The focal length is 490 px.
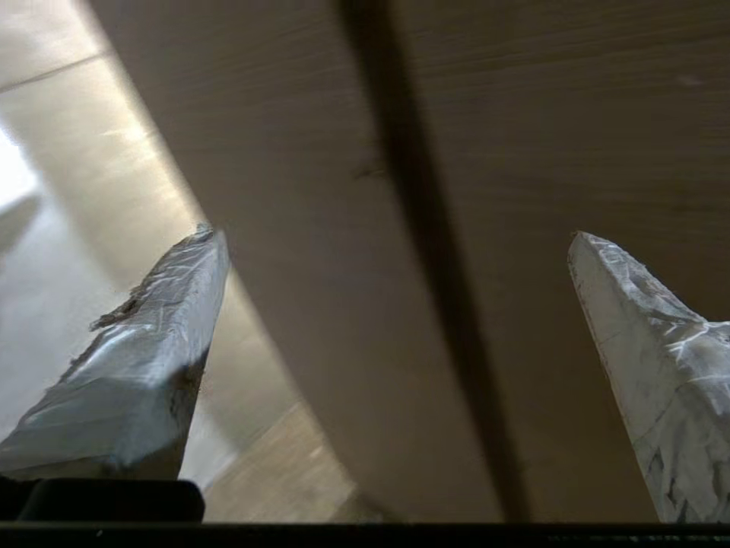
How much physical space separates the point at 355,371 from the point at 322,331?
0.040 meters

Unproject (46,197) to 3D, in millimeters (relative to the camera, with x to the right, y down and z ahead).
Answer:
(-346, -83, 529)

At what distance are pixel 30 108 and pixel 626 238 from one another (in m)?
0.579

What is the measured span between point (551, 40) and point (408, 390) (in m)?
0.245

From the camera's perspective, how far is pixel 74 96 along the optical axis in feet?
1.746

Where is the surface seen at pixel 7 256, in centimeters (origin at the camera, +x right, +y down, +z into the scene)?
(-37.7, -1.8, 51.4)

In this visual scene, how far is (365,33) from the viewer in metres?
0.187

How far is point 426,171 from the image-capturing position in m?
0.205

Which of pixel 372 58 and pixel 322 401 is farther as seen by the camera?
pixel 322 401

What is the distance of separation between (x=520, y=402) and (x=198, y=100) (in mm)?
261

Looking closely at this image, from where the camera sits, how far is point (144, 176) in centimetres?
59.2

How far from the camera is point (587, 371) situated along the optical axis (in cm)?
20.6

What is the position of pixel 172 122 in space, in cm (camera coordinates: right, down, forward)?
(-13.9, -10.9, 35.6)

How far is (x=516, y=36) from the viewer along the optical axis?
14.6 cm

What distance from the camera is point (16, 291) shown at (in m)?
0.524

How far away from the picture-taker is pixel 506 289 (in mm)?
210

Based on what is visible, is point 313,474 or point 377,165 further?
point 313,474

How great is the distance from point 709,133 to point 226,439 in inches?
28.53

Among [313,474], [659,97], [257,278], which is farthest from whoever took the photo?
[313,474]

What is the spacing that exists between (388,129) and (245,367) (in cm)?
59.0

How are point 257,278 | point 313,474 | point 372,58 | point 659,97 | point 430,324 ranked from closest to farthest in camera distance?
point 659,97
point 372,58
point 430,324
point 257,278
point 313,474

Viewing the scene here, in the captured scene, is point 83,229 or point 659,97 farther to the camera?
point 83,229

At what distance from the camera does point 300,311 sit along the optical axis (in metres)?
0.389
